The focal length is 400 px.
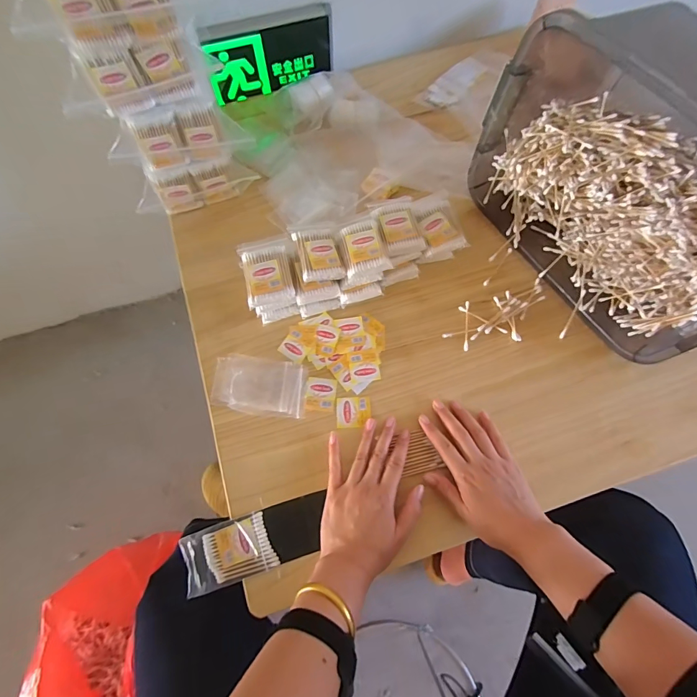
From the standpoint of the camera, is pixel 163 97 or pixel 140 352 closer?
pixel 163 97

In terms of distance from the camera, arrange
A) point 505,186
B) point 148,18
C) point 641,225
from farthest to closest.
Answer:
1. point 505,186
2. point 641,225
3. point 148,18

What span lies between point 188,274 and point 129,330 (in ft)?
1.882

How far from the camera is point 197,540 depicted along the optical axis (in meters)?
0.459

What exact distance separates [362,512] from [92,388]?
0.906 meters

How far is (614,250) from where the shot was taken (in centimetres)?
52.1

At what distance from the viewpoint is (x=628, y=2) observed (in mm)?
1587

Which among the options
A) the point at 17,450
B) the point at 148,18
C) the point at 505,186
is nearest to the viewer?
the point at 148,18

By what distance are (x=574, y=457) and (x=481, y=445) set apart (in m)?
0.115

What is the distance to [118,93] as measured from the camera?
1.537 feet

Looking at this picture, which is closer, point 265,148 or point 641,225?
point 641,225

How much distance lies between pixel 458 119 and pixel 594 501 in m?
0.600

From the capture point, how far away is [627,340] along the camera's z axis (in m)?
0.513

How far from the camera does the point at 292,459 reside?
1.585 feet

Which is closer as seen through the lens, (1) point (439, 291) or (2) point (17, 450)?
(1) point (439, 291)

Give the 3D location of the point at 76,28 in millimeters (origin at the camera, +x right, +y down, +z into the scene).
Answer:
(-274, -323, 399)

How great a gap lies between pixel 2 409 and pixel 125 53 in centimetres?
98.3

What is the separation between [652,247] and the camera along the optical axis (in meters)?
0.509

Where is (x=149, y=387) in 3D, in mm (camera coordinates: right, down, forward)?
(-512, 100, 1018)

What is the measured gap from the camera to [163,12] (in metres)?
0.400

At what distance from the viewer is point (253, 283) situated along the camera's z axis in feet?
1.630

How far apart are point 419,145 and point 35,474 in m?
1.165

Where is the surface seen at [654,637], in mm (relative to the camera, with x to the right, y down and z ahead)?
(237, 224, 307)
